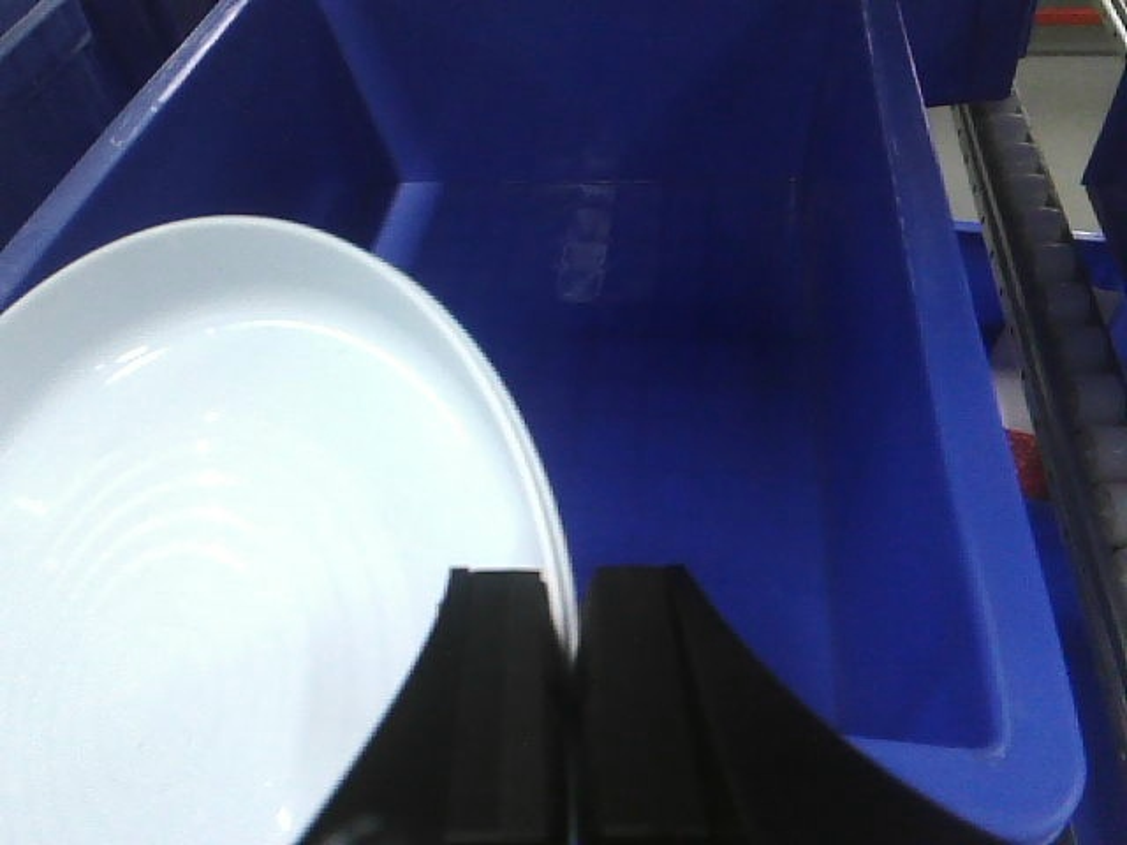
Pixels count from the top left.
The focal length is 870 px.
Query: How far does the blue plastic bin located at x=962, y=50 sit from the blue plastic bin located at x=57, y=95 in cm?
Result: 56.3 centimetres
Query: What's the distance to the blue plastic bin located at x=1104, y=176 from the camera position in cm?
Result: 54.4 centimetres
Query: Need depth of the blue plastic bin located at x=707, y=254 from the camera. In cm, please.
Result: 55.5 centimetres
